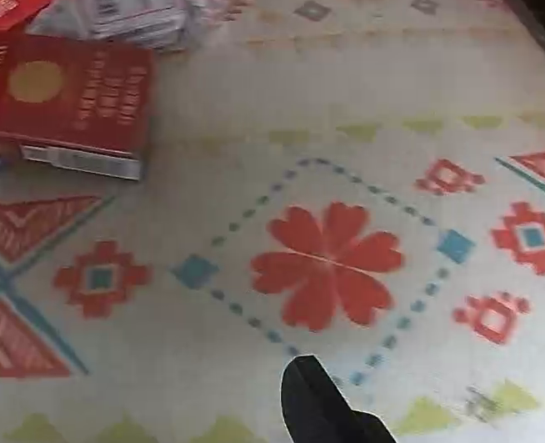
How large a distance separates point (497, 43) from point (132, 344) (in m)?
0.250

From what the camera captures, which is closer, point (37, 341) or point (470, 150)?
point (37, 341)

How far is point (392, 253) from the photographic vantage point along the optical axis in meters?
0.185

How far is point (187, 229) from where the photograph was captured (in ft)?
0.632

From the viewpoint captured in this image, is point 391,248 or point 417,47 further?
point 417,47

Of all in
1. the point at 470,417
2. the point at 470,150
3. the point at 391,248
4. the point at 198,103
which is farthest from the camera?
the point at 198,103

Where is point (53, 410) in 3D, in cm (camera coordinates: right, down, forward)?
(-6.9, 6.3, 14.9)

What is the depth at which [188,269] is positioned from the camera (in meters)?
0.182

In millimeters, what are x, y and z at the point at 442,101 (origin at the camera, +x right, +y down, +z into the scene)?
(85, -56, 234)

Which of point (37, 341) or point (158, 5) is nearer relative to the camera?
point (37, 341)

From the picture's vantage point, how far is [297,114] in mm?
230

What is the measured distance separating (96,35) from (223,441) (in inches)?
7.10

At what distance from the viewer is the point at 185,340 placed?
0.165 metres

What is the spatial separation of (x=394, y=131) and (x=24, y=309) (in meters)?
0.171

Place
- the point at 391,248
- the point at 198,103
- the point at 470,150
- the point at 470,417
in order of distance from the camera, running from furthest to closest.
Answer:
the point at 198,103 > the point at 470,150 > the point at 391,248 > the point at 470,417

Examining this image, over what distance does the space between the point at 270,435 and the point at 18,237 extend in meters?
0.129

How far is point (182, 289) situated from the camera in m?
0.178

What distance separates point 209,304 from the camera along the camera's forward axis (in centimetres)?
17.4

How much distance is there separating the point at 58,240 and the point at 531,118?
0.740 feet

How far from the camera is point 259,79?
0.808 ft

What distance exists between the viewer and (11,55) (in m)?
0.194

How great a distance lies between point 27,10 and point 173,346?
227 millimetres

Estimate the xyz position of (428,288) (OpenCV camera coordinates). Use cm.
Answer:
(5.6, 2.3, 17.6)
